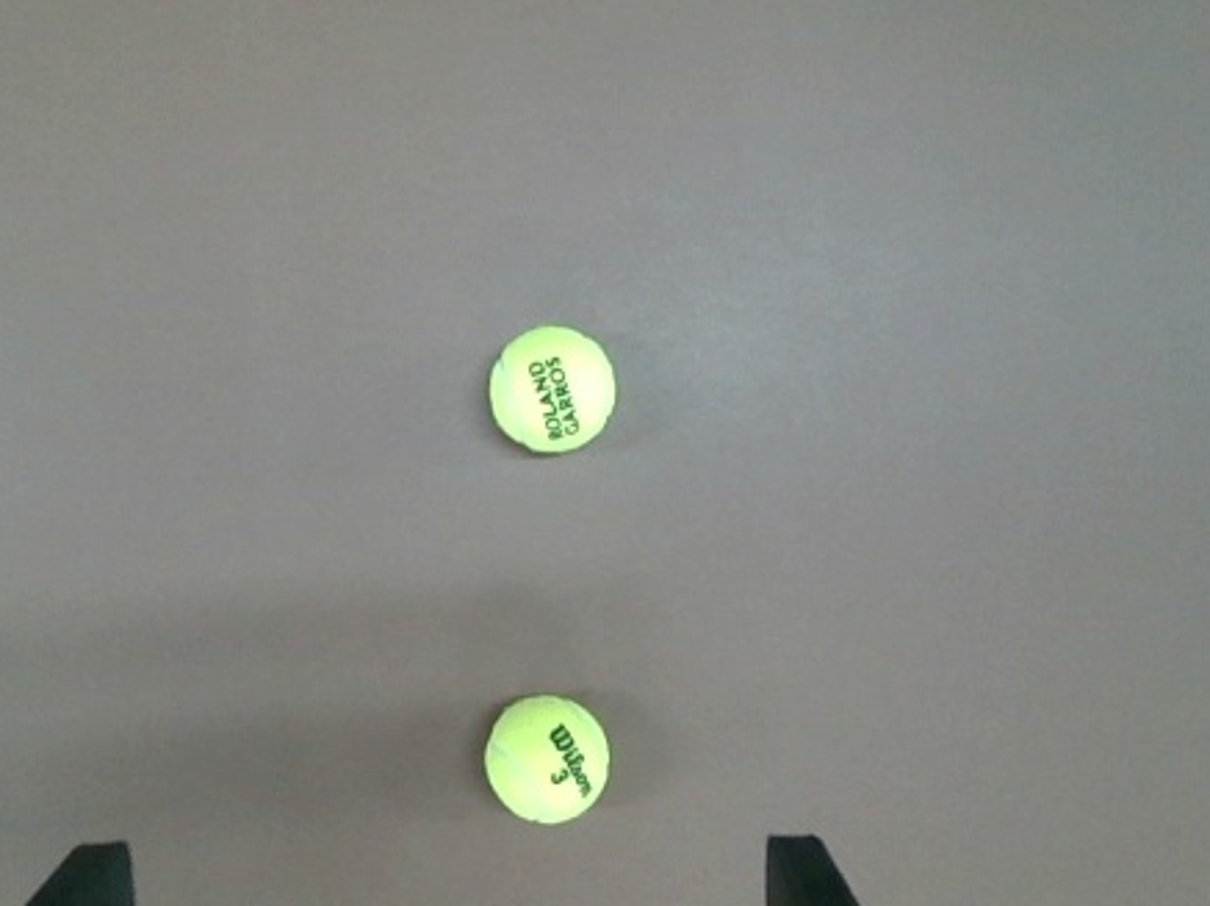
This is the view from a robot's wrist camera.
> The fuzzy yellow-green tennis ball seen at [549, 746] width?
Approx. 0.065m.
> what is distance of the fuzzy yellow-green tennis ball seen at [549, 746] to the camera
Approx. 0.564m.
